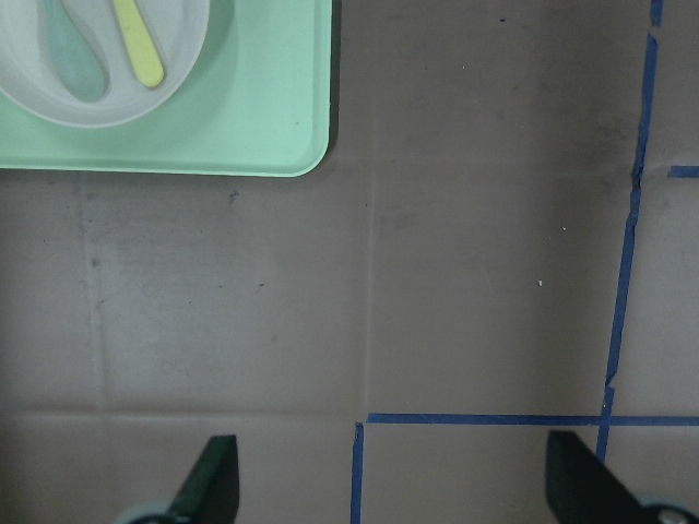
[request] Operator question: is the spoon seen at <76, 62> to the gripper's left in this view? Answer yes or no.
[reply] Yes
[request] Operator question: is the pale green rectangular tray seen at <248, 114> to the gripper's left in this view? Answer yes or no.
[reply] Yes
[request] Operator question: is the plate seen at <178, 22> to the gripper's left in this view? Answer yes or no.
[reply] Yes
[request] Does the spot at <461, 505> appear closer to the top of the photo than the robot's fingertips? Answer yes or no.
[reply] No
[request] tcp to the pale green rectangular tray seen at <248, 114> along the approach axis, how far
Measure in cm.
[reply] 28.1 centimetres
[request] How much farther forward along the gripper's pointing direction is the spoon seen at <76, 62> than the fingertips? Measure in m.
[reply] 0.273 metres
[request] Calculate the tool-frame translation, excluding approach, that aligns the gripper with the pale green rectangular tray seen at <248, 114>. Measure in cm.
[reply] Left 10.1 centimetres, then up 15.5 centimetres
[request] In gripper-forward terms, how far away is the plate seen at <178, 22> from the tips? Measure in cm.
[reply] 27.3 centimetres
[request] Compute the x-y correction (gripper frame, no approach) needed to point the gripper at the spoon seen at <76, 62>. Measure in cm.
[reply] Left 24.0 centimetres, then up 19.5 centimetres
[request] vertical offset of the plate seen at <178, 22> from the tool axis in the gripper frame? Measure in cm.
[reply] Up 22.6 centimetres
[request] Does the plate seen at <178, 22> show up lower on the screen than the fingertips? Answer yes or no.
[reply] No
